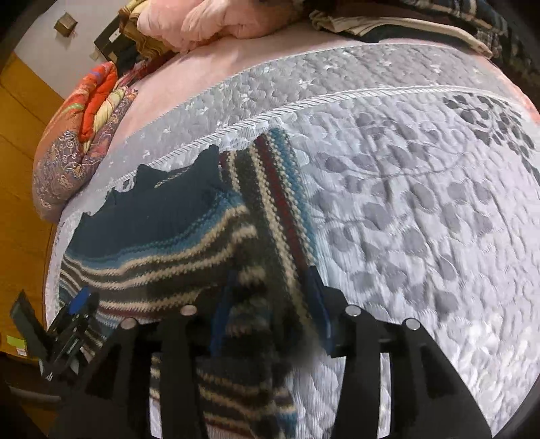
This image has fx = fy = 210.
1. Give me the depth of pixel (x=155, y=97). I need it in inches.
18.4 in
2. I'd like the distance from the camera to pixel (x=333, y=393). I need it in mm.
107 mm
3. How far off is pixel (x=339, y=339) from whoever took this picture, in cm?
6.6 cm
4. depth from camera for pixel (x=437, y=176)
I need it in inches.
5.2 in
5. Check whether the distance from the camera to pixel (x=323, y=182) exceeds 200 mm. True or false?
False
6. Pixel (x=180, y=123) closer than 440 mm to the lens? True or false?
True
